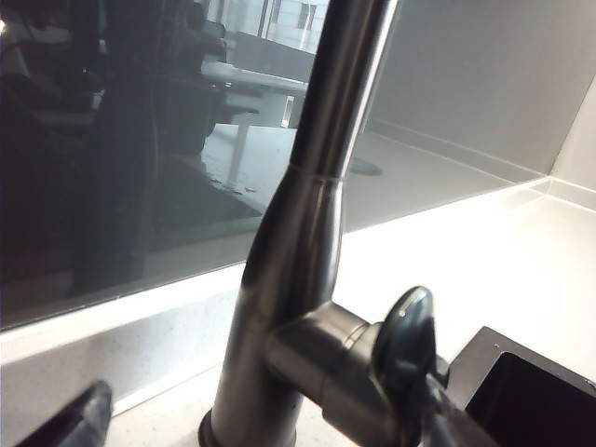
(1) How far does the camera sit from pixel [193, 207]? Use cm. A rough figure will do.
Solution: 23 cm
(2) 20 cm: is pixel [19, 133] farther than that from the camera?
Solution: no
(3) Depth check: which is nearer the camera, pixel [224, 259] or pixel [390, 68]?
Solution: pixel [224, 259]
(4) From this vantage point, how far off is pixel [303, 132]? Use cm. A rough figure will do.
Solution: 16 cm
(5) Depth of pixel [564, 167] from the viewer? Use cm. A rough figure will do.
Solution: 108 cm
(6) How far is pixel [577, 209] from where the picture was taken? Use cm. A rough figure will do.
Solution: 107 cm
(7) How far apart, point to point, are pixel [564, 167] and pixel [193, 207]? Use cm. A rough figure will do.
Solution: 112 cm
